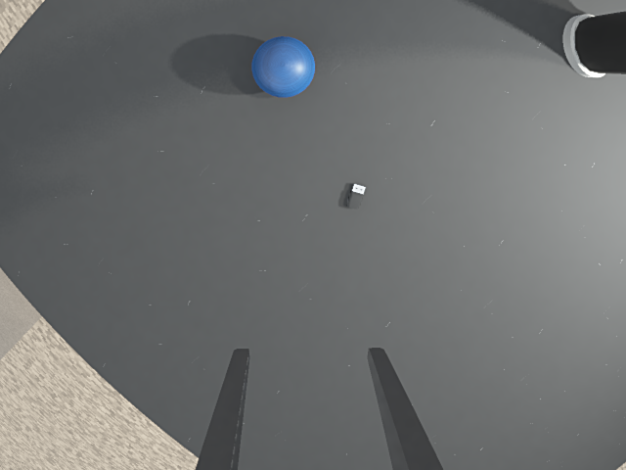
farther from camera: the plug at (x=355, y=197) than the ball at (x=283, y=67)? Yes.
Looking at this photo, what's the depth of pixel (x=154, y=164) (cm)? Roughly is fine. 45 centimeters.
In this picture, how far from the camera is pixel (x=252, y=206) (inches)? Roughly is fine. 19 inches.
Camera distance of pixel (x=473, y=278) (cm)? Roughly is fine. 53 centimeters.
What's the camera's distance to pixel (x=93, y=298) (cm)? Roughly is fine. 50 centimeters.
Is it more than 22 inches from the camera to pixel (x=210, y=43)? No.
